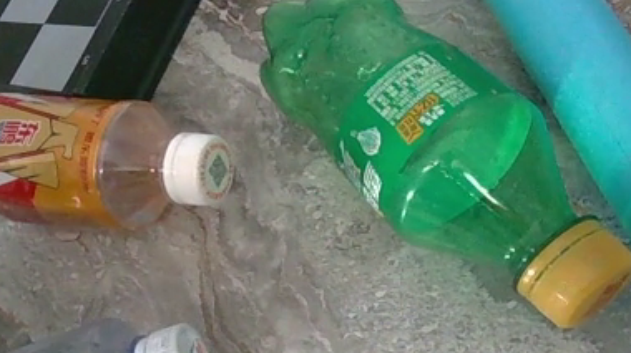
the green bottle at pixel [450, 153] width (centimeters)	5.6
real length of the green bottle at pixel [450, 153] (centimeters)	15.1
the green bottle at pixel [450, 153] z distance from camera (centimeters)	19.8
